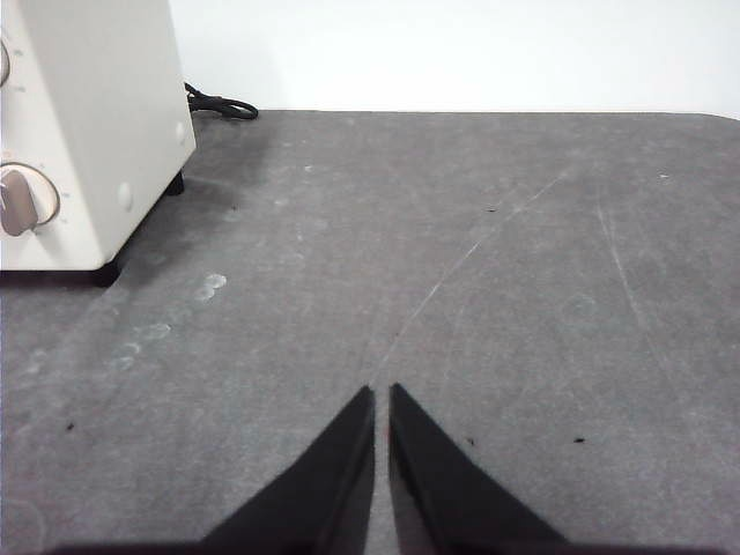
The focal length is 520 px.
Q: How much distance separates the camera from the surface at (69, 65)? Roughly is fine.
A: 278 mm
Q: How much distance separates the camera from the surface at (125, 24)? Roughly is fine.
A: 337 mm
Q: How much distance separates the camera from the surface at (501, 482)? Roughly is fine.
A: 236 mm
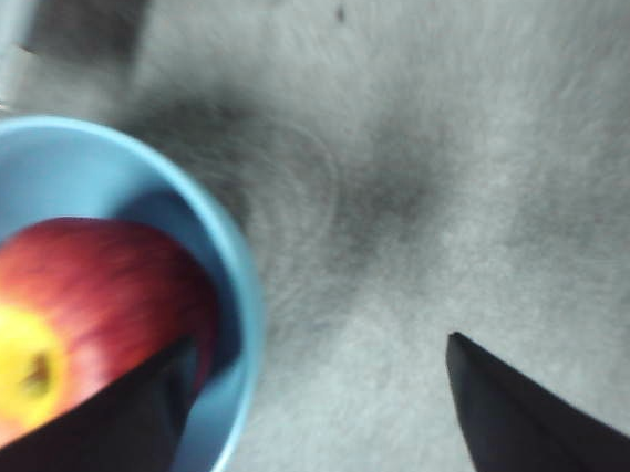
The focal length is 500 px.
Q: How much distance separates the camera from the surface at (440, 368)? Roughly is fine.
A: 170 mm
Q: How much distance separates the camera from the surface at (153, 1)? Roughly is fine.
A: 187 mm
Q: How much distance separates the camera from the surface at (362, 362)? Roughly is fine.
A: 175 mm
